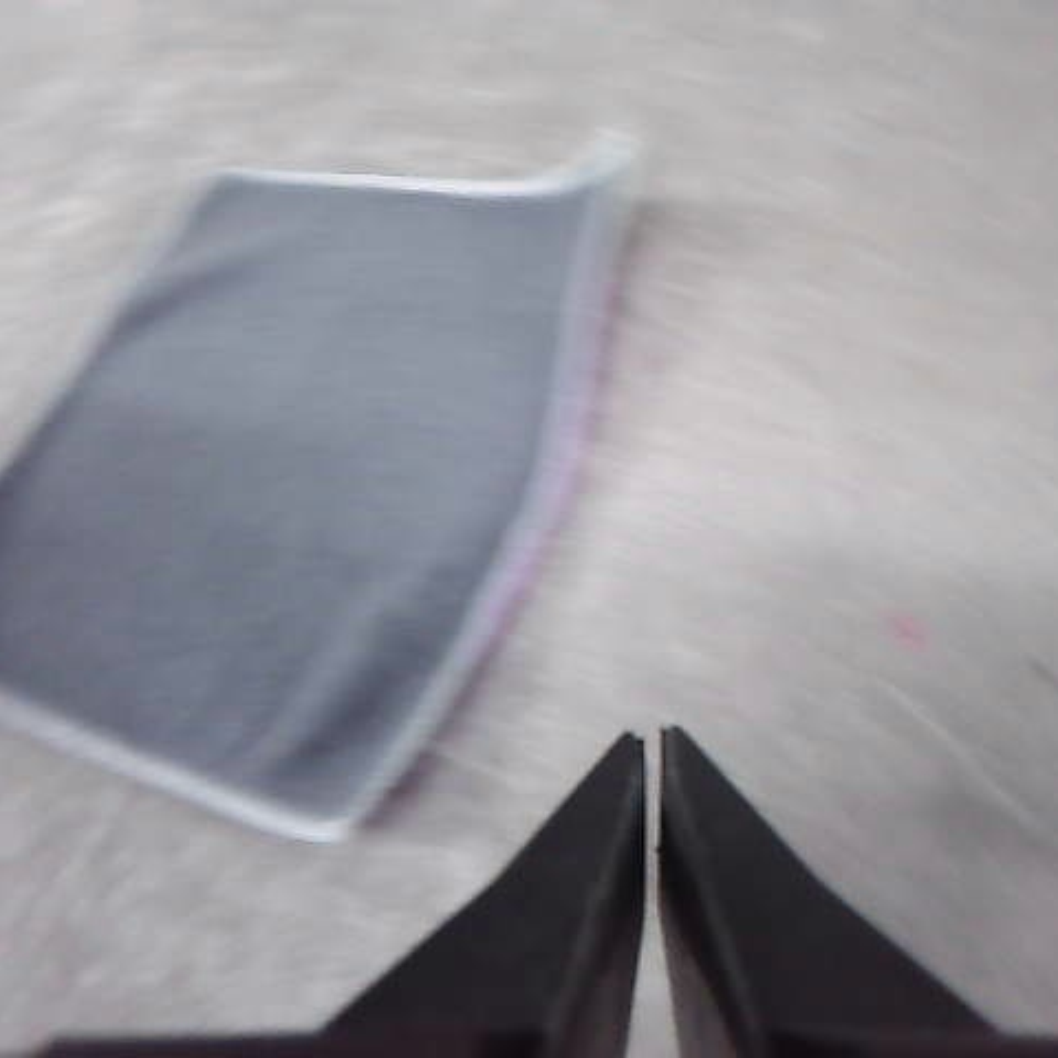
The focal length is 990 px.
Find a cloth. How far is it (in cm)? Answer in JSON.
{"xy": [281, 488], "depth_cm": 35.0}
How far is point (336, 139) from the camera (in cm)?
44.4
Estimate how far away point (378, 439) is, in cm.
35.3
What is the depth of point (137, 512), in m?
0.356
